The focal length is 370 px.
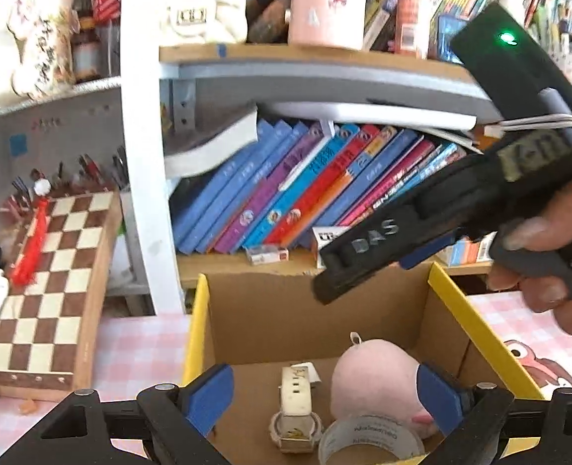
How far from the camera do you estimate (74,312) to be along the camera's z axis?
1.142 feet

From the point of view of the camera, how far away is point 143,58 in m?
0.351

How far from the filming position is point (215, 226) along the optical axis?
53.2 cm

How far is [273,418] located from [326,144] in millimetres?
358

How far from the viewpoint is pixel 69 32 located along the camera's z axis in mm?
371

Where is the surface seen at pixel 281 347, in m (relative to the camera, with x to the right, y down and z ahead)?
(-0.007, 0.123, 0.386)

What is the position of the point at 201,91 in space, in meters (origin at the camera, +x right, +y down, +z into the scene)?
(-0.159, -0.262, 0.642)

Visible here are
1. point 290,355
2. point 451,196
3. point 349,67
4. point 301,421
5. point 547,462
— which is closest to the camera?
point 547,462

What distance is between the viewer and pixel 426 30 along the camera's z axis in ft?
1.311

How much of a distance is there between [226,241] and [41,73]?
351 mm

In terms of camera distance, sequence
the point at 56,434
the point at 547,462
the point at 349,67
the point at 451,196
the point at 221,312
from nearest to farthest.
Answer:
the point at 547,462
the point at 56,434
the point at 451,196
the point at 221,312
the point at 349,67

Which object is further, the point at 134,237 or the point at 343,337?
the point at 134,237

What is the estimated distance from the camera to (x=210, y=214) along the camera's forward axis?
52.5 centimetres

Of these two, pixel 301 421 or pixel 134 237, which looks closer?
pixel 301 421

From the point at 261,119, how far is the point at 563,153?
1.430ft

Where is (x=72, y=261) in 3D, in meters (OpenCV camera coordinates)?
(-0.257, 0.027, 0.391)

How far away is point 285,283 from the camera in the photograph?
0.354m

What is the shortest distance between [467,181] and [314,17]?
313 mm

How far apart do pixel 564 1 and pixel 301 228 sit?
1.917ft

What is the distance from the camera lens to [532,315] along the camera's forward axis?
1.511 feet

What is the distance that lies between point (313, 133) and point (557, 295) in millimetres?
409

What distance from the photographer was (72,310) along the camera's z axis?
349mm

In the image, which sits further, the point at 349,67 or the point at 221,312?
the point at 349,67
